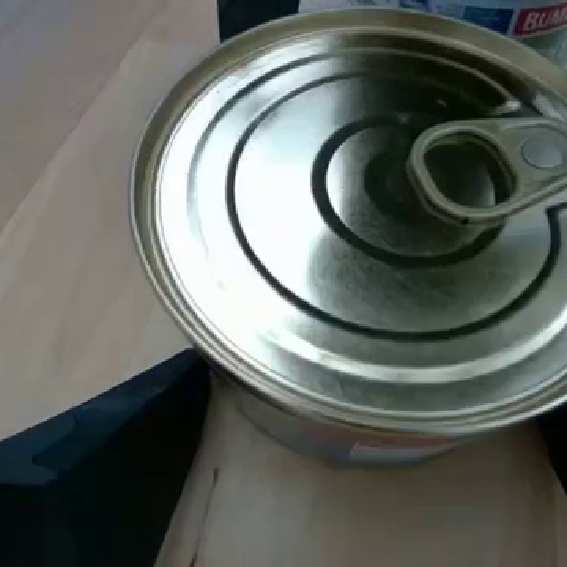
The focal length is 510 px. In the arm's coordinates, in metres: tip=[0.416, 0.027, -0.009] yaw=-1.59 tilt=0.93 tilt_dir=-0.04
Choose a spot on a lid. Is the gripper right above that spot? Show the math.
Lid: at (400, 229)
Spot straight below the gripper: (373, 377)
Gap right in the image ≈ 0.002 m
Gap up in the image ≈ 0.009 m
Image right, in the arm's axes = (cos(yaw), sin(yaw)) = (cos(-1.59), sin(-1.59)) = (-0.019, -1.000)
Image up, in the arm's axes = (-sin(yaw), cos(yaw)) = (1.000, -0.019)
Move = gap right * image right + gap up * image up = 0.002 * (-0.019, -1.000) + 0.009 * (1.000, -0.019) = (0.009, -0.002) m
New position = tip + move = (0.416, 0.027) + (0.009, -0.002) = (0.425, 0.025) m
Length of the move = sqrt(0.009^2 + (-0.002)^2) = 0.009 m
Lined up (within 0.02 m)? 0.009 < 0.02, so yes
